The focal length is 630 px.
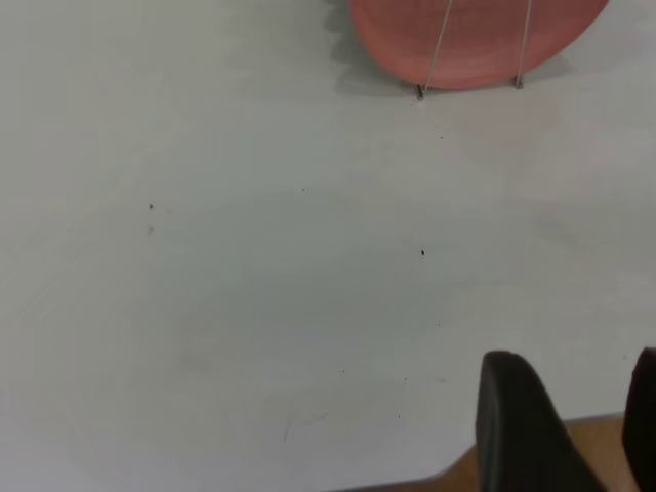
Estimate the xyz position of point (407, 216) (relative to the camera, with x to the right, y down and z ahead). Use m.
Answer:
(0.056, -0.029, 0.486)

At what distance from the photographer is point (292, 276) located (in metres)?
0.47

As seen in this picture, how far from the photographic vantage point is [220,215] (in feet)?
1.62

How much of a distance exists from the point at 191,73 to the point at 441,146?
0.23m

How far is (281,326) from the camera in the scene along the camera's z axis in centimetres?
45.0

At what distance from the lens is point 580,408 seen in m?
0.42

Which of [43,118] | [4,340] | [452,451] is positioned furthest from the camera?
[43,118]

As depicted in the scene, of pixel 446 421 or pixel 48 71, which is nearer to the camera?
pixel 446 421

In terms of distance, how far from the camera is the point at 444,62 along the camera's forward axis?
520 mm

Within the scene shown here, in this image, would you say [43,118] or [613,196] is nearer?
[613,196]

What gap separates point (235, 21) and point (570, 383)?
42.4 cm

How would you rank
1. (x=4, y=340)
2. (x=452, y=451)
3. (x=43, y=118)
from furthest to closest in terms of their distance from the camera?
(x=43, y=118), (x=4, y=340), (x=452, y=451)

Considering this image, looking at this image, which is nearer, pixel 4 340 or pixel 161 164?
pixel 4 340

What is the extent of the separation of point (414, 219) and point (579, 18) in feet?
0.67

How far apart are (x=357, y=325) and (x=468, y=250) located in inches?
4.05

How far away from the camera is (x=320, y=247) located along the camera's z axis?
0.48 meters

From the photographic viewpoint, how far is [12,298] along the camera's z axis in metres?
0.47

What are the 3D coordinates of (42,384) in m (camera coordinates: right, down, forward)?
(-0.202, 0.091, 0.437)

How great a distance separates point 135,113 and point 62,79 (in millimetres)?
81

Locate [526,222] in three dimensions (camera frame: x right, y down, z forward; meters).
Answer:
(0.145, -0.023, 0.479)

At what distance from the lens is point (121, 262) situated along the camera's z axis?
47.7cm

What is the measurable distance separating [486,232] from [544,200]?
5.4cm

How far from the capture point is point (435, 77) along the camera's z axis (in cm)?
52.7
